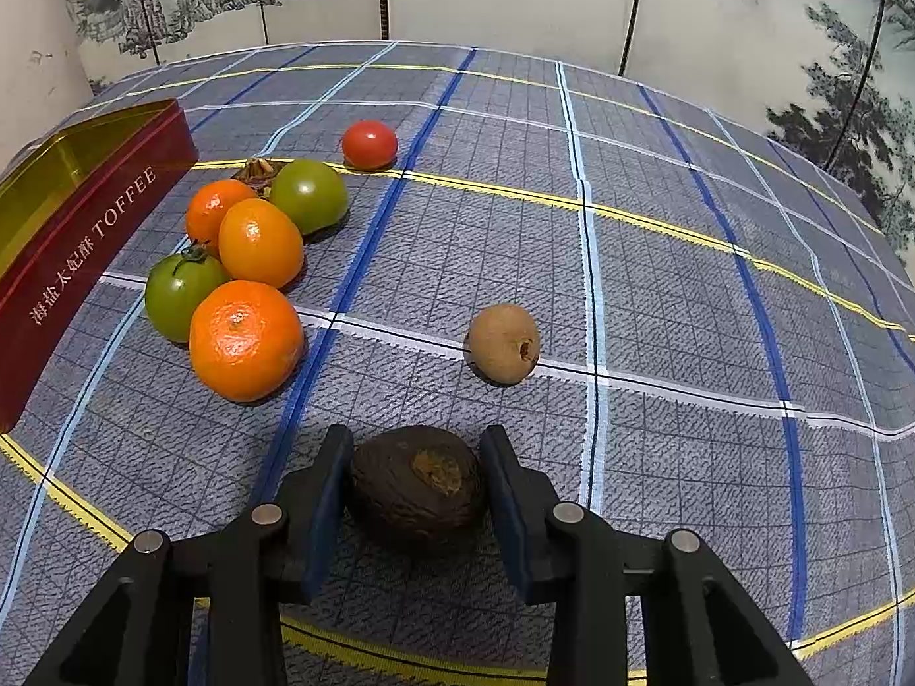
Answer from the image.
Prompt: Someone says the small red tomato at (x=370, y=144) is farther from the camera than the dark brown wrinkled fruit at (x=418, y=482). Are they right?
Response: yes

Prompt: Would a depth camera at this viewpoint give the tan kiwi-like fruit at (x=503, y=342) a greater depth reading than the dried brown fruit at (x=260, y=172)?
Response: no

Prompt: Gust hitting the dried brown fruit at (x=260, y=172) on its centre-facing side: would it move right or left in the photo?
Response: left

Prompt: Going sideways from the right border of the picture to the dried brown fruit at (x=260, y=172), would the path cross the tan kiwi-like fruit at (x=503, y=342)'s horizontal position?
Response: yes

